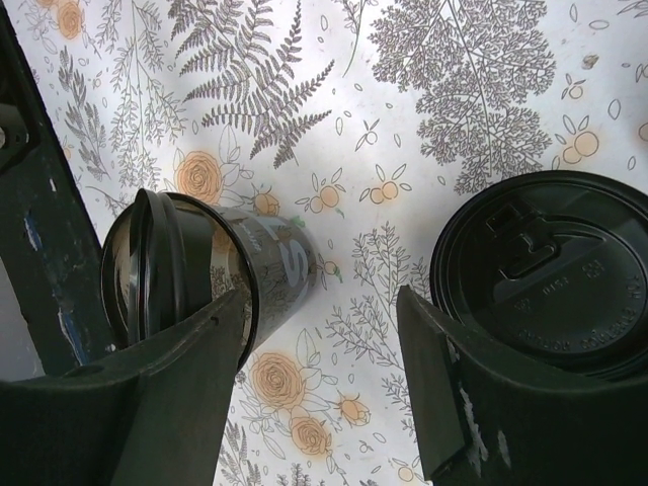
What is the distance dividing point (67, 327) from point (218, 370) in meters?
0.310

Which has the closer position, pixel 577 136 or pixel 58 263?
pixel 577 136

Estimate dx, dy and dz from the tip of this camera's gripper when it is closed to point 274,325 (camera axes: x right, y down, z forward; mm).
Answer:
(-22, 18, 39)

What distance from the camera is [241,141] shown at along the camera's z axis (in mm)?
258

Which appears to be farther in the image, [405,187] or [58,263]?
[58,263]

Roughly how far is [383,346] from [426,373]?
12.9 cm

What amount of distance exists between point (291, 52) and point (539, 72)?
137 mm

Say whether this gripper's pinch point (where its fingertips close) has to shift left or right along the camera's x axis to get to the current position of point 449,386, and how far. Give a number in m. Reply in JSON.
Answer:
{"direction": "right", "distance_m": 0.030}

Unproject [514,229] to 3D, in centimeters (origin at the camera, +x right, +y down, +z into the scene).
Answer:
(8.2, -0.8, 17.0)

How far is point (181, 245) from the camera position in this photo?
138mm

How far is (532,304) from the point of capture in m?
0.170

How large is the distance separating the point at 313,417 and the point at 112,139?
0.829 ft

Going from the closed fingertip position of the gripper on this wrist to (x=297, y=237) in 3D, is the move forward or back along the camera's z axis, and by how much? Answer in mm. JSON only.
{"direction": "forward", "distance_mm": 80}

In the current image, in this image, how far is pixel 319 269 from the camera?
0.246 metres

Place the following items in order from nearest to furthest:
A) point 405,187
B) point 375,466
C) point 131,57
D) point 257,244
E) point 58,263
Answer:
point 257,244 → point 405,187 → point 375,466 → point 131,57 → point 58,263

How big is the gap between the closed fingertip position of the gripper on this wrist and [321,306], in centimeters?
10.1

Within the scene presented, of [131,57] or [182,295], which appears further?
[131,57]

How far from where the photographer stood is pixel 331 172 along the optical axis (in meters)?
0.236

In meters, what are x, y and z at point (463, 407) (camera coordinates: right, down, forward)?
(0.028, 0.033, 0.080)

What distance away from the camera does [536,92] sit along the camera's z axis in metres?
0.191

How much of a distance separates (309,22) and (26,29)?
262 millimetres

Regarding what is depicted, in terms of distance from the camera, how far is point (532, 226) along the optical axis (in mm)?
164

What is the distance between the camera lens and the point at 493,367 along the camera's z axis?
0.078 meters

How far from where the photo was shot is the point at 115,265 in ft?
0.573

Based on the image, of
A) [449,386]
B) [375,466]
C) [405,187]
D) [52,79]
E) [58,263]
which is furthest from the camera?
[58,263]

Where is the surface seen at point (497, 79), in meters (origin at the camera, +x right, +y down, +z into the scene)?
(0.086, -0.084, 0.197)

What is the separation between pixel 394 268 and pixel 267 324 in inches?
3.40
